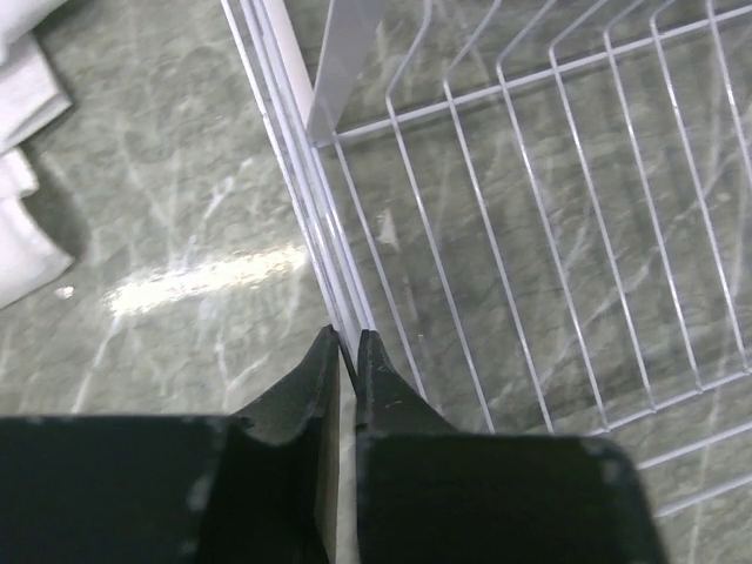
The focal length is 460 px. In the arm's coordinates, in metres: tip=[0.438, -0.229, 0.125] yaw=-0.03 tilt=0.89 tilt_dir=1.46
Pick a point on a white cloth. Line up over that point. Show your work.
White cloth: at (32, 99)
Spot straight below the gripper: (346, 318)
Offset right in the image ≈ -0.158 m
Offset up in the image ≈ 0.108 m
Image right, in the arm's axes = (cos(yaw), sin(yaw)) = (cos(-0.03), sin(-0.03)) = (1.000, -0.030)
Image up, in the arm's axes = (-sin(yaw), cos(yaw)) = (0.030, 1.000)
Move = offset right * image right + offset up * image up = -0.158 * (1.000, -0.030) + 0.108 * (0.030, 1.000) = (-0.155, 0.113) m
New position = tip + move = (0.438, -0.229) + (-0.155, 0.113) = (0.283, -0.116) m
Length of the move = sqrt((-0.155)^2 + 0.113^2) = 0.192 m
Lined up before moving (within 0.02 m)? 0.192 >= 0.02, so no
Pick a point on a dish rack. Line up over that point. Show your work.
Dish rack: at (518, 176)
Spot straight below the gripper: (346, 318)
Offset right in the image ≈ 0.096 m
Offset up in the image ≈ 0.081 m
Image right, in the arm's axes = (cos(yaw), sin(yaw)) = (cos(-0.03), sin(-0.03)) = (1.000, -0.030)
Image up, in the arm's axes = (-sin(yaw), cos(yaw)) = (0.030, 1.000)
Move = offset right * image right + offset up * image up = 0.096 * (1.000, -0.030) + 0.081 * (0.030, 1.000) = (0.098, 0.078) m
New position = tip + move = (0.438, -0.229) + (0.098, 0.078) = (0.536, -0.151) m
Length of the move = sqrt(0.098^2 + 0.078^2) = 0.125 m
Lined up before moving (within 0.02 m)? 0.125 >= 0.02, so no
